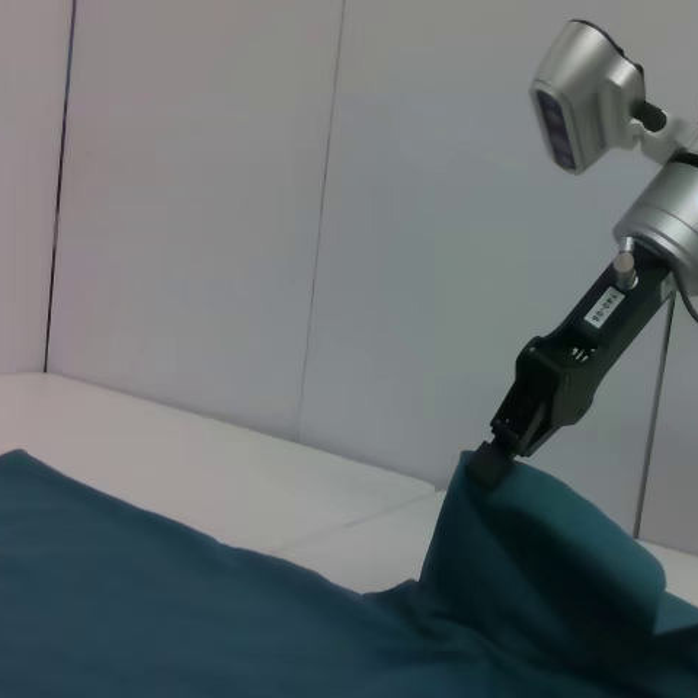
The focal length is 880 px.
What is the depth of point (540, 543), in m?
0.507
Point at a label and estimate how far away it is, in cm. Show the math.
Pixel: (611, 298)
Edge pixels: (590, 324), (618, 290)
Span in the image = √((618 - 590)² + (324 - 290)²) = 44 px
Real span ≈ 2.3 cm
Distance from the camera = focal length · real span / span in the image = 880 · 2.3 / 44 = 46.0 cm
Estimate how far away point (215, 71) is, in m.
1.009
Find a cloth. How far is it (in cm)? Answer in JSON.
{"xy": [101, 596], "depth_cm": 52.9}
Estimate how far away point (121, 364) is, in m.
1.100
